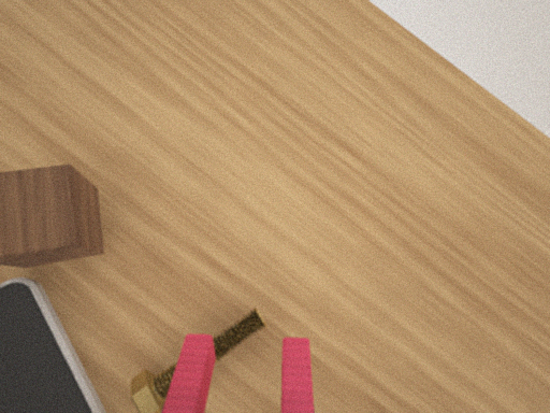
[INFO] the cube L-R distance from jaws: Left 0.086 m
[INFO] the bolt left-right relation to gripper: Left
[INFO] camera depth of the bolt: 0.142 m
